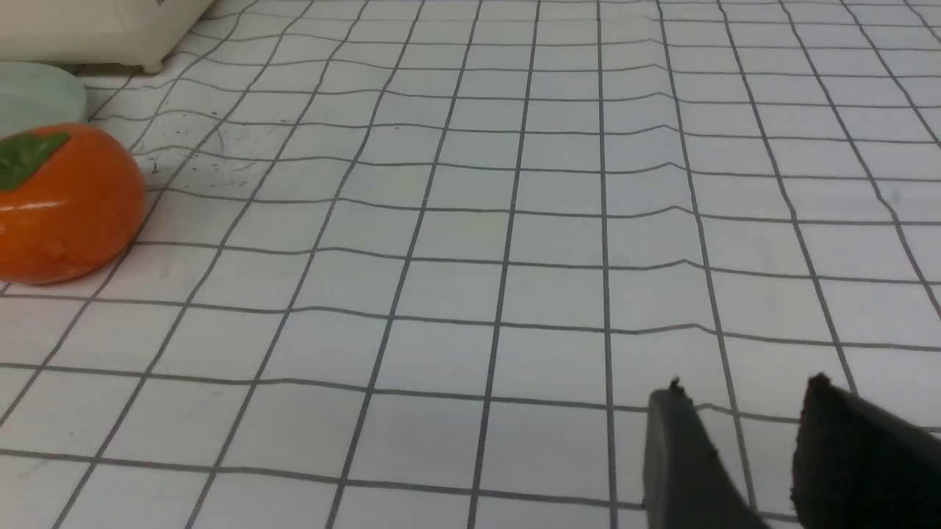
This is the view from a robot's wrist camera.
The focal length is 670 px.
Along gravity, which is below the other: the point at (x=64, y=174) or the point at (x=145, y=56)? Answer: point at (x=145, y=56)
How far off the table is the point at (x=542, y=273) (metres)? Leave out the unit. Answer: 0.000
